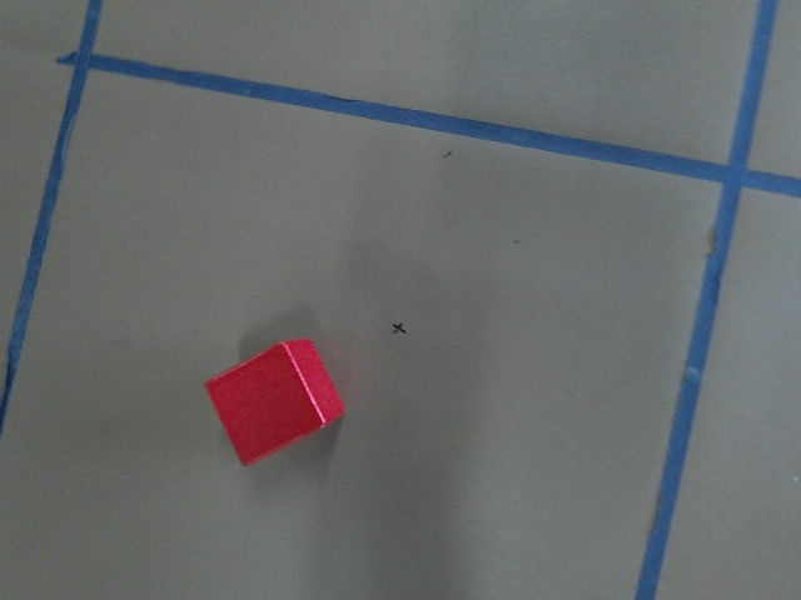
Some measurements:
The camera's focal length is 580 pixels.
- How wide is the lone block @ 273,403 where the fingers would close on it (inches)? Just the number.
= 2.6
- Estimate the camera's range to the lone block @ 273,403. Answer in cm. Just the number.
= 29.5
